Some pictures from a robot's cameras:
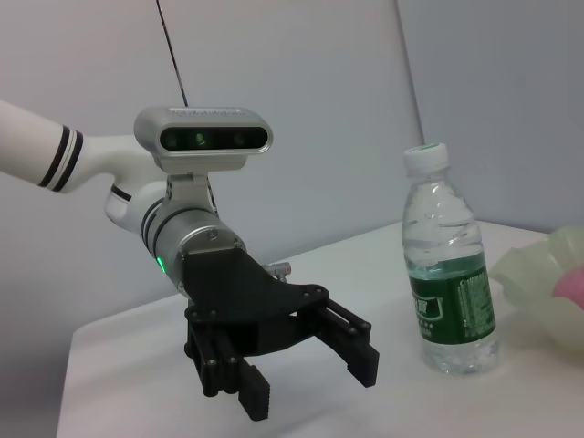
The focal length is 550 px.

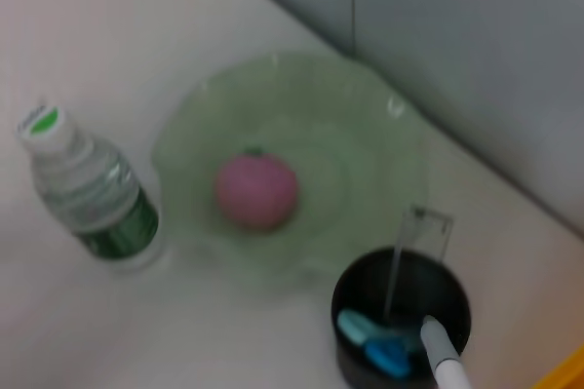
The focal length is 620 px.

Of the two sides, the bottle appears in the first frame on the right.
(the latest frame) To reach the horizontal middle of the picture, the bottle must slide right.
